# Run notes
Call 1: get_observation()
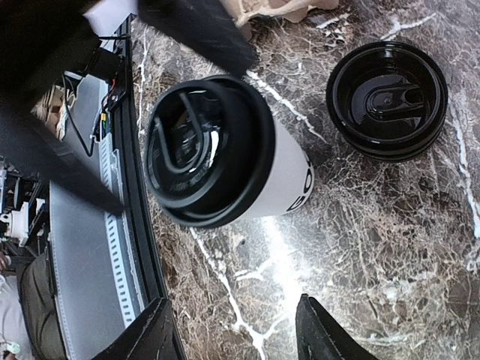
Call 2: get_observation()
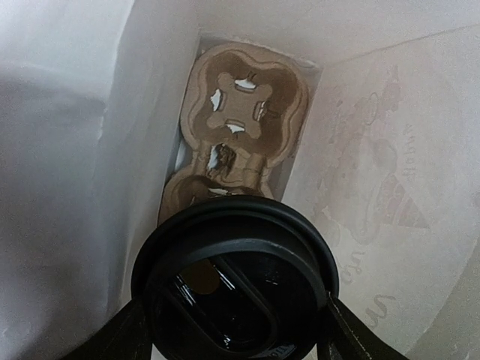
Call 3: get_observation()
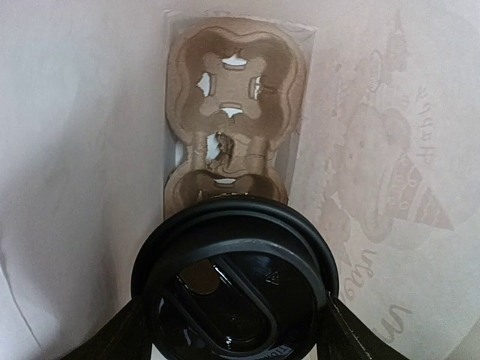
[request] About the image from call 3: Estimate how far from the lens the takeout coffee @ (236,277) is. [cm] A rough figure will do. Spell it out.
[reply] nine centimetres
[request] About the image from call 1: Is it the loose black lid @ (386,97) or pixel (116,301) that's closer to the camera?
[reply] the loose black lid @ (386,97)
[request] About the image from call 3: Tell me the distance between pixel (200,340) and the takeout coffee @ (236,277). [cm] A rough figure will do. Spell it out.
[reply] three centimetres
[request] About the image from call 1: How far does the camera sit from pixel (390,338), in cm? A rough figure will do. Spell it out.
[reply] fifteen centimetres
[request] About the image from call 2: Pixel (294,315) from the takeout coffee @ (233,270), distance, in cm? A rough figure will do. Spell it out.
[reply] three centimetres
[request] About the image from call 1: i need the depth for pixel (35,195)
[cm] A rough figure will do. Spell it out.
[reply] seventy-three centimetres
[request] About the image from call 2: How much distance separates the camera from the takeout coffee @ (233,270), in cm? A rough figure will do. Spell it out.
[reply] eight centimetres
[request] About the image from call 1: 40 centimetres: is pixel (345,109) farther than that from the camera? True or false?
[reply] false
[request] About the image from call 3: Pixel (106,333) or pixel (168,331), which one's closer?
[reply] pixel (106,333)
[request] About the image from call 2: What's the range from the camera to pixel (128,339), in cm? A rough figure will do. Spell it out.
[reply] seven centimetres
